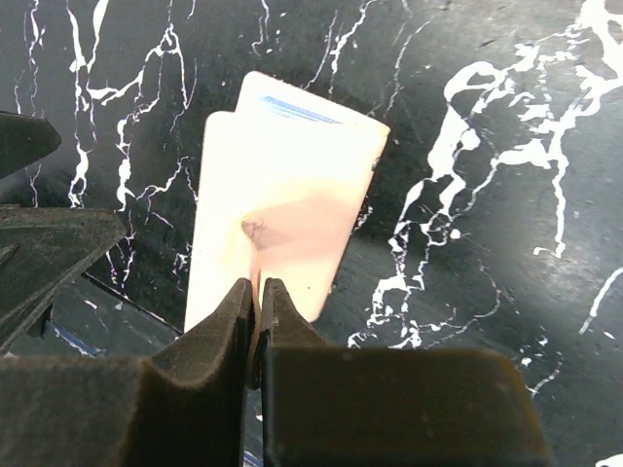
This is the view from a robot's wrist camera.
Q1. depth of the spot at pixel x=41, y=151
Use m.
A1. Roughly 0.19 m from the viewpoint.

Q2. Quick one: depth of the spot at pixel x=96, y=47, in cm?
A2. Roughly 23 cm from the viewpoint.

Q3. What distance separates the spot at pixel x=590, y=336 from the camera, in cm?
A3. Around 20 cm.

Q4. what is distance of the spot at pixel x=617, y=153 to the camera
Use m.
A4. It's about 0.17 m away.

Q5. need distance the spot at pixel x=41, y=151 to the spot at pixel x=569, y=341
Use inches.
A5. It's about 10 in.

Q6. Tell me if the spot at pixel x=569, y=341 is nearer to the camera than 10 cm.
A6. No.

